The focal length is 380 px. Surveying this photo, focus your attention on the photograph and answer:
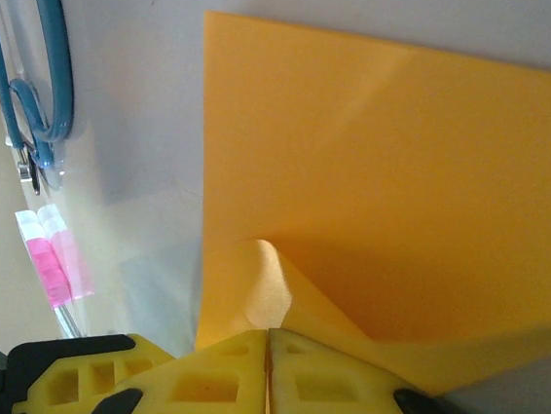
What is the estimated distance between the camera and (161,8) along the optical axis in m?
0.10

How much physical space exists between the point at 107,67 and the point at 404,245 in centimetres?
13.1

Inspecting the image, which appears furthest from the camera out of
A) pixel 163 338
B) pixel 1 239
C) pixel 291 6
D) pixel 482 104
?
pixel 1 239

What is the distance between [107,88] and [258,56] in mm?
100

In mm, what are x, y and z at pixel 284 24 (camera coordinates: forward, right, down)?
(68, 2, -32)

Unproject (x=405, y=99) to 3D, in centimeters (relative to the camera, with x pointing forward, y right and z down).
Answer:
(5.3, 1.8, -1.5)

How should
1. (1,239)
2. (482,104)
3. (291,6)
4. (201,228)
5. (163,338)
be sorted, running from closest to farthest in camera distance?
(482,104) → (291,6) → (201,228) → (163,338) → (1,239)

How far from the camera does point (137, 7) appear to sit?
0.11m

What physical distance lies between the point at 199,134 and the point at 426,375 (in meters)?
0.08

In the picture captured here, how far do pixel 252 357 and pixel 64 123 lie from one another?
0.19 meters

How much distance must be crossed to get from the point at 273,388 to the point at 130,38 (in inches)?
4.33

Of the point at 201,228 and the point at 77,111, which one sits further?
the point at 77,111

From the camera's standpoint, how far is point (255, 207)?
89mm

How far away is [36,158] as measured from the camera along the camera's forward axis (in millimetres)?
301

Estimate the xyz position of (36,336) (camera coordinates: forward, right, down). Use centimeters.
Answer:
(67.0, -43.2, 23.4)

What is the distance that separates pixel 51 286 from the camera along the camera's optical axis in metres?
0.41

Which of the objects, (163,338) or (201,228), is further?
(163,338)

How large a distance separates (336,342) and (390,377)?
12 millimetres

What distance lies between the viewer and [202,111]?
0.10 m

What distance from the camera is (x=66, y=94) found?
187 millimetres

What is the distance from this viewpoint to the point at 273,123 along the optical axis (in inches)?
3.03

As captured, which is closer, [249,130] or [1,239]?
[249,130]

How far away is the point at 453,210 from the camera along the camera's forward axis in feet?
0.17
